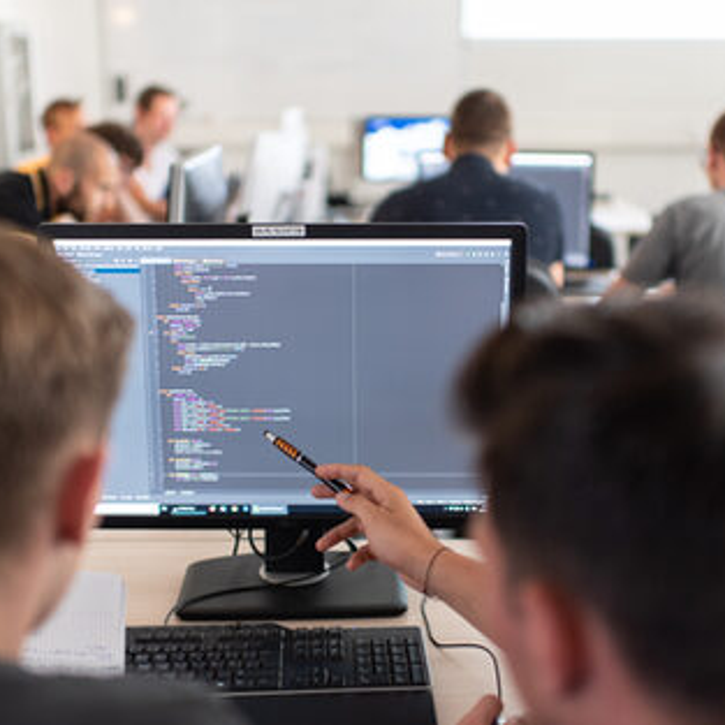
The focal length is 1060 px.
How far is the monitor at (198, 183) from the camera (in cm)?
251.6
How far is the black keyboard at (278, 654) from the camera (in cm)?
120.6
